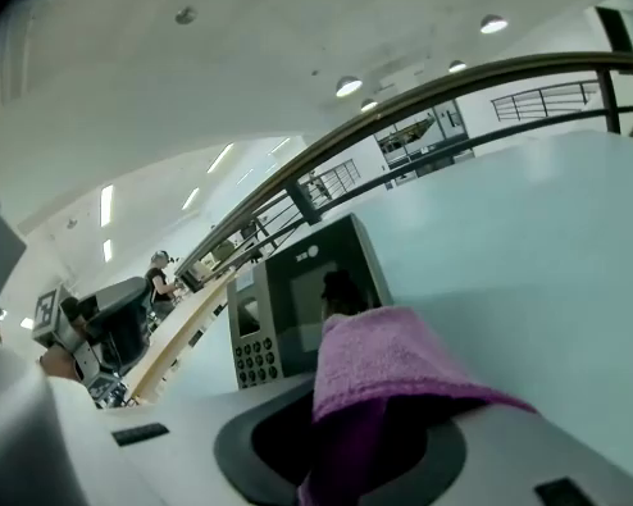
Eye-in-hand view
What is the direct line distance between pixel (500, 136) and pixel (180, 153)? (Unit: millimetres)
3027 millimetres.

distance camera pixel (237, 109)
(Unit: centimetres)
271.8 centimetres.

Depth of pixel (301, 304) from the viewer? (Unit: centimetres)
14.7 centimetres.

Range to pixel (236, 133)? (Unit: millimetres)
2916 millimetres.

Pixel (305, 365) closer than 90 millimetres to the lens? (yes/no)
No.

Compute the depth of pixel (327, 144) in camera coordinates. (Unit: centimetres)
67.2 centimetres.

